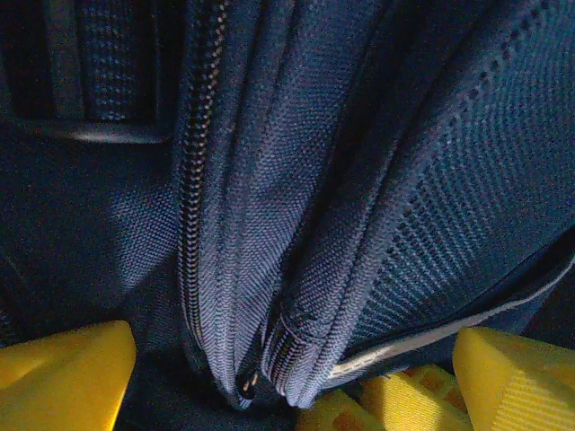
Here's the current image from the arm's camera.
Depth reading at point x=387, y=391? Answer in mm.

140mm.

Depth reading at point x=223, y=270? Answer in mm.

85mm.

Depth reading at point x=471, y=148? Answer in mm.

79mm.

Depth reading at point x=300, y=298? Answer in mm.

94mm.

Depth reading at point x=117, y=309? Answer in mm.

91mm.

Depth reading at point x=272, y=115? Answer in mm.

71mm.

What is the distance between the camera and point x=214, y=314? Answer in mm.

91mm.

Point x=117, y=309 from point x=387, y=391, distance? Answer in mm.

109mm.

